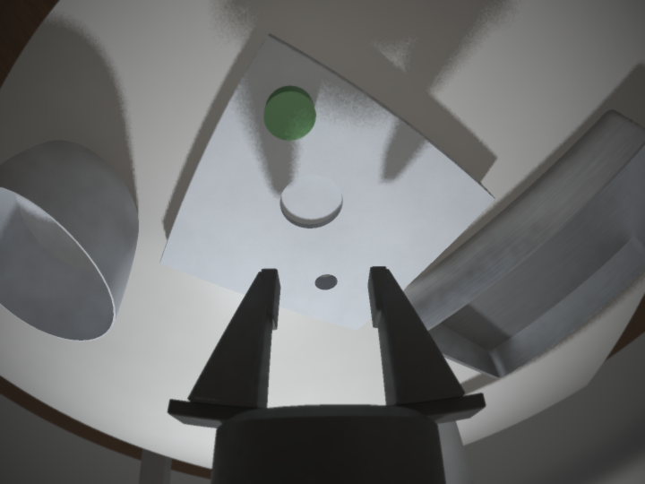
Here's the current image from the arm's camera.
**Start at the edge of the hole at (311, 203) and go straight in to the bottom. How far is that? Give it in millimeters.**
4 mm

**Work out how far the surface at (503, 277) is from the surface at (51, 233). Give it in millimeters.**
310 mm

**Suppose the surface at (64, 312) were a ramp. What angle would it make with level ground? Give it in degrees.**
87 degrees

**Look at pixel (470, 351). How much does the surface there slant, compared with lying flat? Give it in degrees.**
90 degrees

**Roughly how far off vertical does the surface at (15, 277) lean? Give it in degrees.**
4 degrees

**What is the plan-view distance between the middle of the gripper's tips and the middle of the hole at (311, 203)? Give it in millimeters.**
18 mm

